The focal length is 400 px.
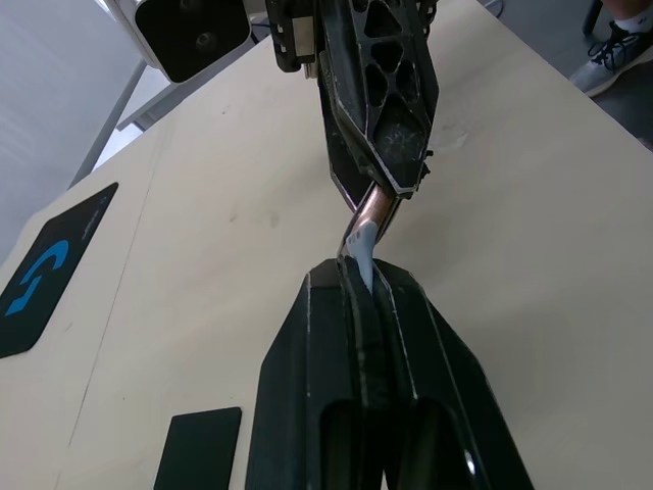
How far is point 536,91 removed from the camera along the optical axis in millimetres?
230

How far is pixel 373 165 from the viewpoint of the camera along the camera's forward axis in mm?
96

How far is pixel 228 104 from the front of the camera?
49.2 centimetres

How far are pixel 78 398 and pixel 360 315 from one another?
35.0 cm

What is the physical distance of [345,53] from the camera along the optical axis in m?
0.104

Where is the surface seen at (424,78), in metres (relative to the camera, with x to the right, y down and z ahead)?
(0.026, -0.043, 0.103)

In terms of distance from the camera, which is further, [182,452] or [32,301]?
[32,301]

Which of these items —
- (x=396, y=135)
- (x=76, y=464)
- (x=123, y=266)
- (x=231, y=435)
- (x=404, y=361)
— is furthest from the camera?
(x=123, y=266)

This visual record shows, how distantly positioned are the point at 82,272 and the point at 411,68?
1.587 ft

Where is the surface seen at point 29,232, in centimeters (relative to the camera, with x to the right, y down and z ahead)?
(-52.7, -2.4, 70.6)

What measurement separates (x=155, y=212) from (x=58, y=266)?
0.185 metres

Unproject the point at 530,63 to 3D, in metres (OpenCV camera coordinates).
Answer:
(0.128, -0.113, 0.246)

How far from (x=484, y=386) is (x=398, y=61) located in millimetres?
82

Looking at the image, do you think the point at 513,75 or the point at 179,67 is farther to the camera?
the point at 513,75

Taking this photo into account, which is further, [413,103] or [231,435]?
[231,435]

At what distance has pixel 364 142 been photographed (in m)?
0.096

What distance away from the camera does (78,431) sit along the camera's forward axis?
0.303 metres

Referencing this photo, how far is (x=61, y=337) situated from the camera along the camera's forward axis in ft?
1.323

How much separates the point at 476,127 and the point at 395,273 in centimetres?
19.2

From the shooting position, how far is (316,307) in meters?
0.068

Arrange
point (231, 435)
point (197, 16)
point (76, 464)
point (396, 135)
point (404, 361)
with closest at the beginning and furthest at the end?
1. point (404, 361)
2. point (396, 135)
3. point (197, 16)
4. point (231, 435)
5. point (76, 464)

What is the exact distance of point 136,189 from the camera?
20.33 inches
